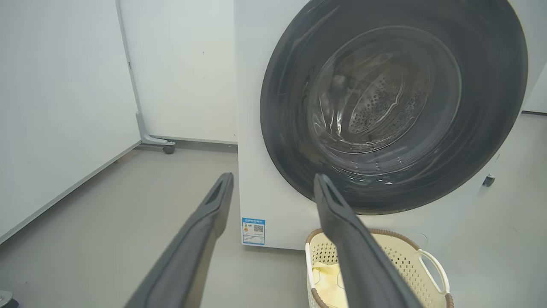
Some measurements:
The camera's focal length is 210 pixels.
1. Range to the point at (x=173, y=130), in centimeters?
112.2
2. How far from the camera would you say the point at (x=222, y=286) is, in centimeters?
53.6
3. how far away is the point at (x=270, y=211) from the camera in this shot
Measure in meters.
0.552
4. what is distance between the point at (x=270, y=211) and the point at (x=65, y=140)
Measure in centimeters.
74.5
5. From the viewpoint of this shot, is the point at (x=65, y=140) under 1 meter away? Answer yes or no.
Yes.
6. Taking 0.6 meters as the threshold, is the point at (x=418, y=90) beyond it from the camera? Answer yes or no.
No.
